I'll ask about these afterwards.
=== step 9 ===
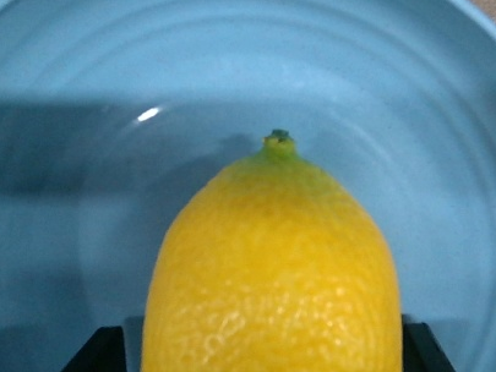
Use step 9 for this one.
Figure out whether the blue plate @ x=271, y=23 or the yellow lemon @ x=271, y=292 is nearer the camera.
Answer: the yellow lemon
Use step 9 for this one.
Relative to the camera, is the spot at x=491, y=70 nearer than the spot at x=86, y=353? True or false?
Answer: true
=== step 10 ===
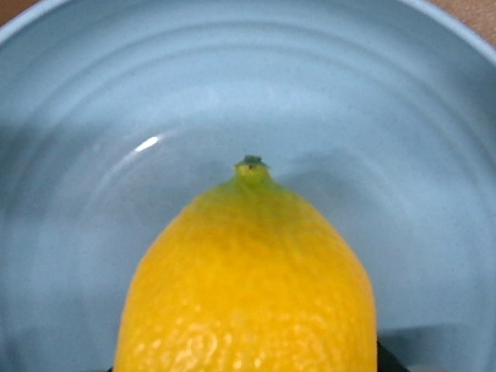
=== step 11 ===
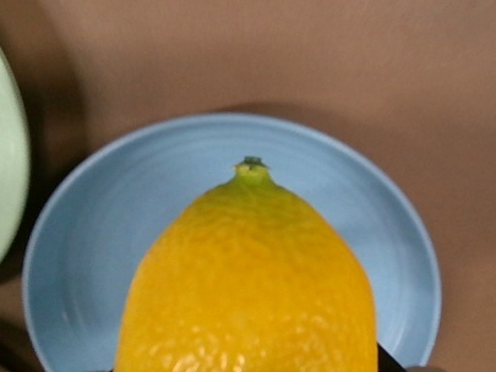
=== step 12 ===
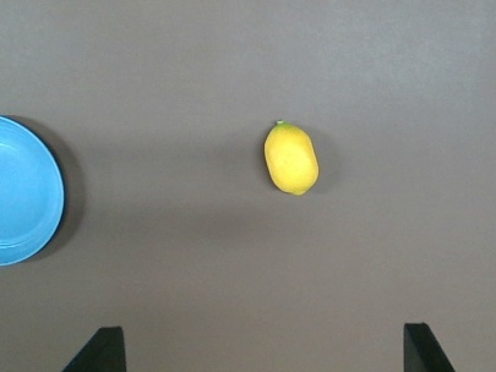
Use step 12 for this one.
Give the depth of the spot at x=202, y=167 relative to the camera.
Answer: 622 mm
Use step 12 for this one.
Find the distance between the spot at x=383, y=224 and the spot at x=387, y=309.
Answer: 118 mm
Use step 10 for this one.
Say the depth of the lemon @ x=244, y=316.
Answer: 92 mm
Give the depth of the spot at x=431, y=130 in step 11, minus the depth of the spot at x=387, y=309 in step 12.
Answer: -416 mm
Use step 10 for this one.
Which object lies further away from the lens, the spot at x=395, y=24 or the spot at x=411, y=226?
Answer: the spot at x=411, y=226
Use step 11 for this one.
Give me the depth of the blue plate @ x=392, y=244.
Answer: 222 mm
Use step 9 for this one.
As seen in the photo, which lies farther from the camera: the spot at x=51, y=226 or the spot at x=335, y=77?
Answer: the spot at x=51, y=226
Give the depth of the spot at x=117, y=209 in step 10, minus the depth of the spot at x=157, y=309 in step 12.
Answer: -525 mm
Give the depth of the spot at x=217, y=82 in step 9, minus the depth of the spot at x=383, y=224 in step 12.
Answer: -476 mm
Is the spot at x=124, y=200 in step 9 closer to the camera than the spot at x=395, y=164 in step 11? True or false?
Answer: true
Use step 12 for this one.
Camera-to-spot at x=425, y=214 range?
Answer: 600 mm
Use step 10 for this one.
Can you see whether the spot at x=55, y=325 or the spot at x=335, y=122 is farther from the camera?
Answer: the spot at x=55, y=325
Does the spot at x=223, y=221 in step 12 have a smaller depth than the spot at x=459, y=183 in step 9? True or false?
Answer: false
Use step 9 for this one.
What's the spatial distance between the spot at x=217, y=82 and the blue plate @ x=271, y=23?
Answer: 22 mm
